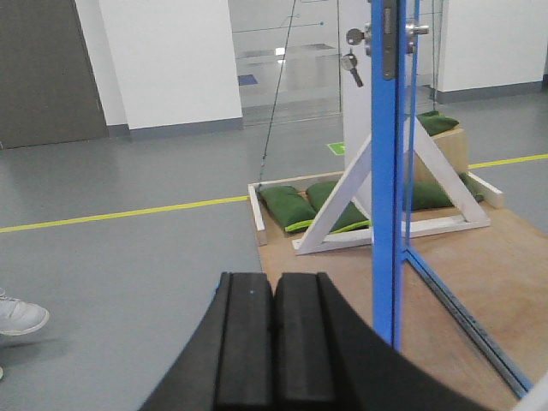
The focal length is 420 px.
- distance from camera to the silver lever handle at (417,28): 0.703 m
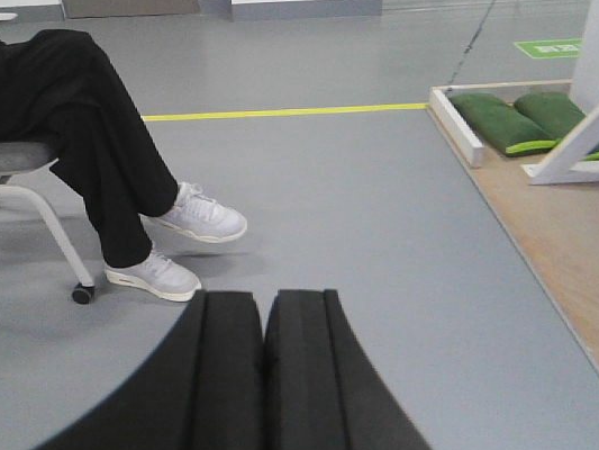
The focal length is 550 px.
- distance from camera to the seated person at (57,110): 1.107 m
